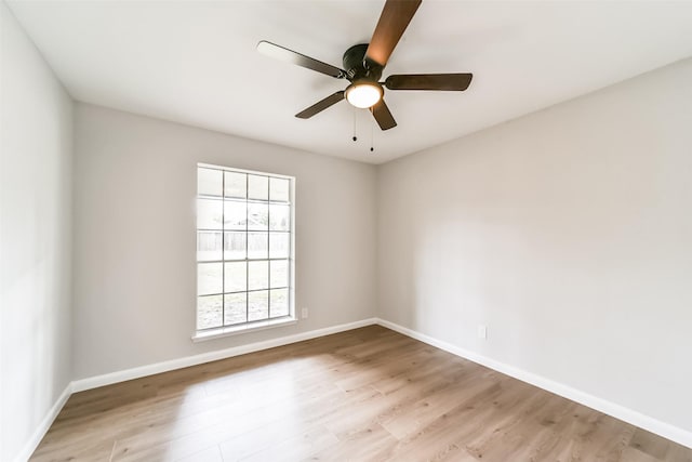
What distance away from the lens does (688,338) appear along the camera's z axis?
1806 mm

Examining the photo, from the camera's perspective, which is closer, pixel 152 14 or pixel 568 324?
pixel 152 14

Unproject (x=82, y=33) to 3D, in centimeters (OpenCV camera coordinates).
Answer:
(-157, -118, 163)

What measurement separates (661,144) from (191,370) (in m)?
4.35

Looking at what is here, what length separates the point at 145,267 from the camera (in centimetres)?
265

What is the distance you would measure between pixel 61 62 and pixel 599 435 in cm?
451

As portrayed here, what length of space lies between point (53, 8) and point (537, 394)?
13.9 ft

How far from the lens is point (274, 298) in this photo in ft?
11.5

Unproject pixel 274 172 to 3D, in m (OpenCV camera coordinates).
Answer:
(-0.90, -0.73, 3.42)

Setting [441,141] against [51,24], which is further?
[441,141]

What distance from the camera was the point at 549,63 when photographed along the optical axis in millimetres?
1881

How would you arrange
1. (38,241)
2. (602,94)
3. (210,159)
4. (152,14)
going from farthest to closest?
(210,159), (602,94), (38,241), (152,14)

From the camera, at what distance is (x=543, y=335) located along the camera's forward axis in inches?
97.4

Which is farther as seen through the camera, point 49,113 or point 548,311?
point 548,311

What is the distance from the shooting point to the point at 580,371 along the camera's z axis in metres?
2.25

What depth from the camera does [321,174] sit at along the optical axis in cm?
381

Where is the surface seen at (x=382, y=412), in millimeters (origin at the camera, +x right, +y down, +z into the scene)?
(281, 1409, 2119)

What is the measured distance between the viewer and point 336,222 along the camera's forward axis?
3.94m

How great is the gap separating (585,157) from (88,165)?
4.28m

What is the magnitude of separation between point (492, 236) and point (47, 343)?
3.83m

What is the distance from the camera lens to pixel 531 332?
101 inches

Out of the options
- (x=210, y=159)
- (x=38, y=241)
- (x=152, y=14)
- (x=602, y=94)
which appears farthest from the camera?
(x=210, y=159)

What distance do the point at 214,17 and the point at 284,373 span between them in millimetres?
2854
